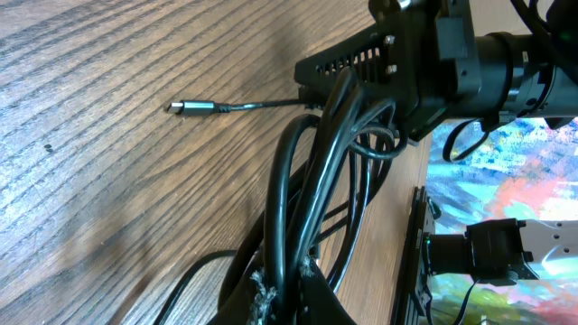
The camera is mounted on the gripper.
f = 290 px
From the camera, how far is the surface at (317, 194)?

Its depth is about 7.9 cm.

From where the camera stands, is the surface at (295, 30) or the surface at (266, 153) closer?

The surface at (266, 153) sits closer.

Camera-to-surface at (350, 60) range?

Depth: 20.5 cm.

